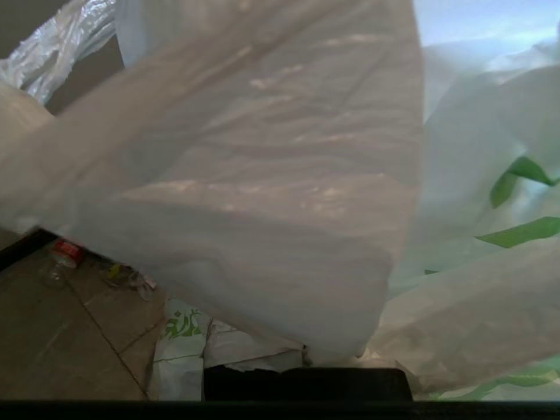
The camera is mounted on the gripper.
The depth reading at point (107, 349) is seventy-two centimetres.
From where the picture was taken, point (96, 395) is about sixty-six centimetres away.
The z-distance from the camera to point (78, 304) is seventy-eight centimetres.
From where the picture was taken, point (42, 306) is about seventy-seven centimetres away.
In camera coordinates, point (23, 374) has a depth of sixty-eight centimetres.
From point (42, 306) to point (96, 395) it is twenty-five centimetres.
